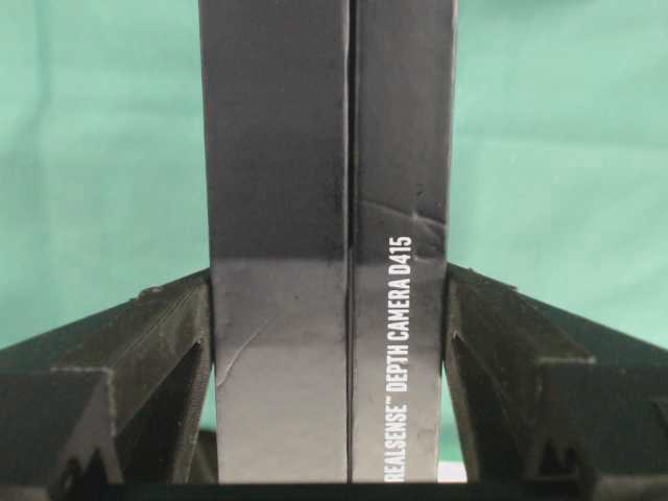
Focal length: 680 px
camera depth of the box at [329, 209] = 126 mm
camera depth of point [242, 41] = 117 mm
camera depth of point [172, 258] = 454 mm
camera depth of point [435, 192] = 126 mm
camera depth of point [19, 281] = 471 mm
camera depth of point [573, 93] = 395 mm
